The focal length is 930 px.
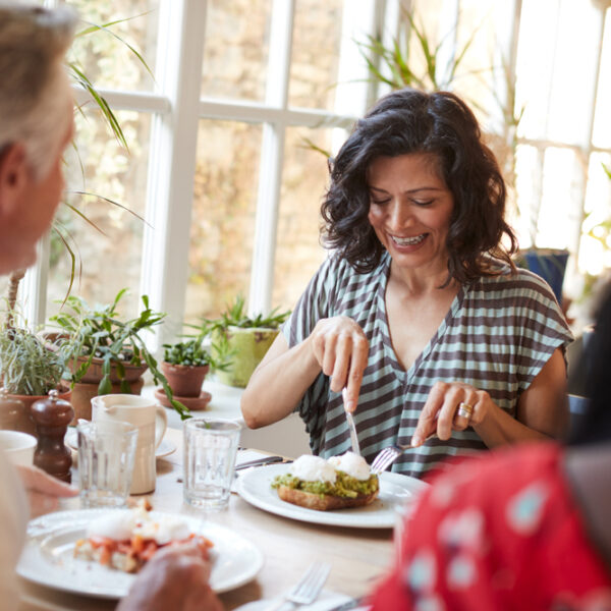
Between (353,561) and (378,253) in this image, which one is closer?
(353,561)

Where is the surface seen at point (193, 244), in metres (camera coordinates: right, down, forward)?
(-0.38, -0.21, 3.17)

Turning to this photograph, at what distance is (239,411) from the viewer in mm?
2914

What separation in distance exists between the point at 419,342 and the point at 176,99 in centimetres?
127

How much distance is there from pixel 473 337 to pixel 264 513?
749 mm

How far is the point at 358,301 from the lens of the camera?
216cm

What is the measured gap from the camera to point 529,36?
16.2 feet

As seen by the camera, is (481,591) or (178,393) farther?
(178,393)

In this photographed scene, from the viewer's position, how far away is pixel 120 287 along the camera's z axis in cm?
294

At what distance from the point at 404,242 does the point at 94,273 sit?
1227 millimetres

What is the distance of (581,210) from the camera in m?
5.57

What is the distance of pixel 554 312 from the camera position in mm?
2014

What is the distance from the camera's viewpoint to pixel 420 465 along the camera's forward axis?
1.95m

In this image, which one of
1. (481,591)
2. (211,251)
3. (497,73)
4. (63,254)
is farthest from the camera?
(497,73)

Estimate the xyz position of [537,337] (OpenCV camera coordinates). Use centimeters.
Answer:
(50, 7, 199)

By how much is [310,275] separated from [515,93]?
183 cm

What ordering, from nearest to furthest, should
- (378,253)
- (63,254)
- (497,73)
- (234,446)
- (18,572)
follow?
(18,572) → (234,446) → (378,253) → (63,254) → (497,73)

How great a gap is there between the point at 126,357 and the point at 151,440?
541 millimetres

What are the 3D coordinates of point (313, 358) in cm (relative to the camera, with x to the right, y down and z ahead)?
(2, 11, 198)

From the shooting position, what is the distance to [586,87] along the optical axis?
5.48 meters

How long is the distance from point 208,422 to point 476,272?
794 millimetres

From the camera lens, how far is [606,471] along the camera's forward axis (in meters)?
0.53

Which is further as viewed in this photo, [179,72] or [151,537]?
[179,72]
